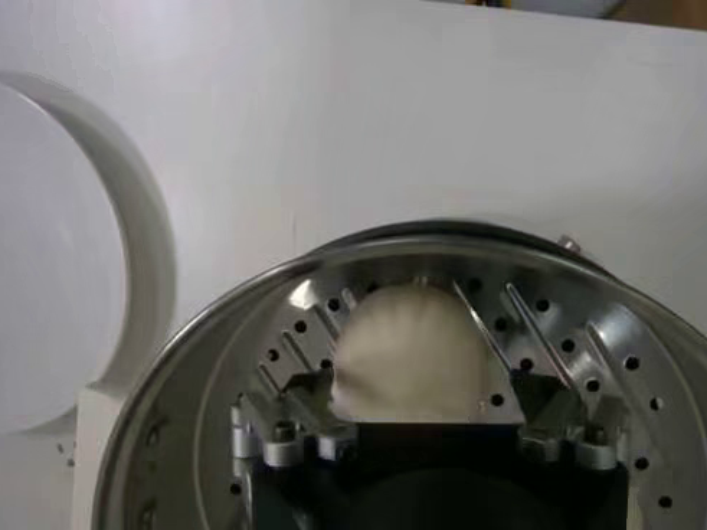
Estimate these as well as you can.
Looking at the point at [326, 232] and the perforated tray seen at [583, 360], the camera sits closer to the perforated tray seen at [583, 360].
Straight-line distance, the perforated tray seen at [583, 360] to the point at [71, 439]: 19.0 inches.
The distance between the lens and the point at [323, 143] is 15.5 inches.
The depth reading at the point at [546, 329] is 9.2 inches.
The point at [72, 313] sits 18.0 inches from the camera.
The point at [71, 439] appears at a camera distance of 19.3 inches.
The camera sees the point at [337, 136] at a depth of 15.4 inches.
